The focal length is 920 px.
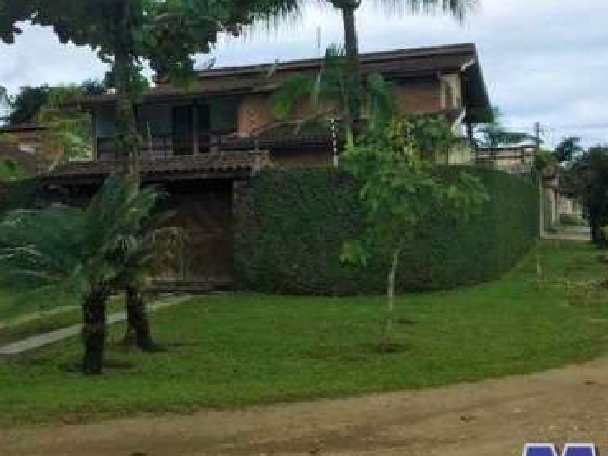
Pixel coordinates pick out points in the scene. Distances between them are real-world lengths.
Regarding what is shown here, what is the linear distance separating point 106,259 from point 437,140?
424cm

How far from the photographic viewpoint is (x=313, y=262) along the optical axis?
55.0ft

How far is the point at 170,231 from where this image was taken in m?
9.78

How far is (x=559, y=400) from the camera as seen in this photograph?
795 centimetres

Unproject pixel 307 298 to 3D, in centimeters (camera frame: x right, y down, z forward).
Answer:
(5, 123, 1611)

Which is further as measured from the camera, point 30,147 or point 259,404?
point 30,147

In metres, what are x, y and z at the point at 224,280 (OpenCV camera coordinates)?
(-1.58, 1.05, 18.30)

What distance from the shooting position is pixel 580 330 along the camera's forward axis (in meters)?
11.6

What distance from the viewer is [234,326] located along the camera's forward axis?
39.8 feet

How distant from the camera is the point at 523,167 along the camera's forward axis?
3715 cm

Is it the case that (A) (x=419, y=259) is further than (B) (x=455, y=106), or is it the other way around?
(B) (x=455, y=106)

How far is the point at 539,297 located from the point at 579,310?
6.13 feet

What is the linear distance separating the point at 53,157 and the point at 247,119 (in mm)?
14951

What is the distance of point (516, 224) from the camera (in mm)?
24254

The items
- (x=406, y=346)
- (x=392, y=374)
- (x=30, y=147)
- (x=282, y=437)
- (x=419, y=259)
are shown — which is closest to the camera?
(x=282, y=437)

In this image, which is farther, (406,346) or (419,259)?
(419,259)

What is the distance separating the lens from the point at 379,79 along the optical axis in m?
19.5

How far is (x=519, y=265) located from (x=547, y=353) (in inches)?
517

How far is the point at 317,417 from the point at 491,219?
1247 centimetres

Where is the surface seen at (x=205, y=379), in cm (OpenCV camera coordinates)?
(-93, 142, 865)

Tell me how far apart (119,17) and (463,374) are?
229 inches

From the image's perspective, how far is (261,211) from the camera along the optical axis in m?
17.2

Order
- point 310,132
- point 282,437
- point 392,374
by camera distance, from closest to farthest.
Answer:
point 282,437 → point 392,374 → point 310,132
